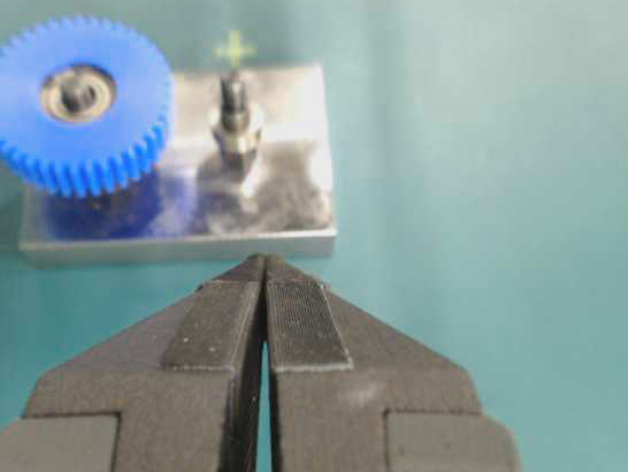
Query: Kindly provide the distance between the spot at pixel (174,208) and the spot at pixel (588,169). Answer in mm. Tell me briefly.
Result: Around 223 mm.
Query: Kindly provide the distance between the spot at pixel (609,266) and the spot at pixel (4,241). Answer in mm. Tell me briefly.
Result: Around 310 mm.
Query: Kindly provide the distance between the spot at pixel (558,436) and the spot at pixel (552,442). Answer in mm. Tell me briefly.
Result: Around 4 mm.
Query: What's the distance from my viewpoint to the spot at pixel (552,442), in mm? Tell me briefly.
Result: 334 mm, roughly.
